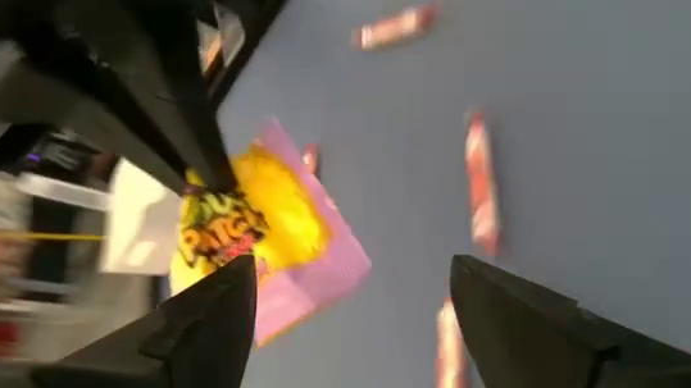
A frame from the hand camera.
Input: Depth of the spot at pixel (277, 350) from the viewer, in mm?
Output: 349 mm
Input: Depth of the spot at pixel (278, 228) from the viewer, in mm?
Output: 137 mm
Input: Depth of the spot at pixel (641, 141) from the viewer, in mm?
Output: 195 mm
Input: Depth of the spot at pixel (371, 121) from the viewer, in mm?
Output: 343 mm
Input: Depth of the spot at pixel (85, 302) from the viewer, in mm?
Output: 4309 mm
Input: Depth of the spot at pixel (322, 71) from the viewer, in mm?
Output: 421 mm
